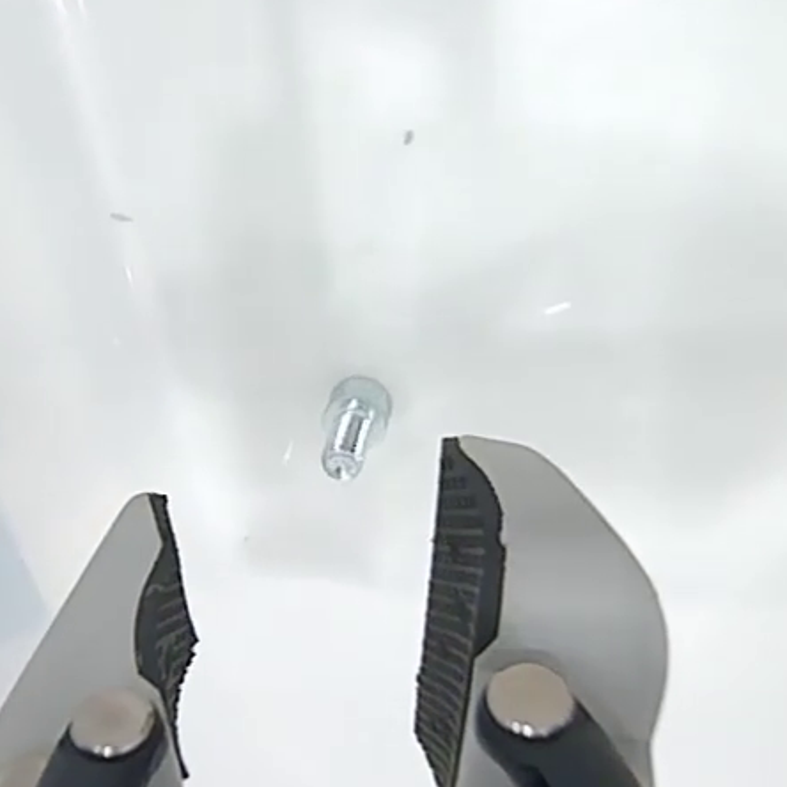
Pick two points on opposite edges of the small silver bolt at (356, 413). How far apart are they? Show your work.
True size ≈ 2.1 cm
Endpoints: (335, 479), (369, 378)
Size in the image = √((369 - 335)² + (479 - 378)²) = 107 px
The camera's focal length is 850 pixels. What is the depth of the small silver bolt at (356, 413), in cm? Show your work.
Distance = focal length · true size / size in the image = 850 · 2.1 / 107 = 16.7 cm
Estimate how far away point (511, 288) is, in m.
0.15
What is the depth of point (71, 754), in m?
0.09
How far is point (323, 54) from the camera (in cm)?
12.8
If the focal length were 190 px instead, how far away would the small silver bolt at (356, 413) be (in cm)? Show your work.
Distance = focal length · true size / size in the image = 190 · 2.1 / 107 = 3.7 cm
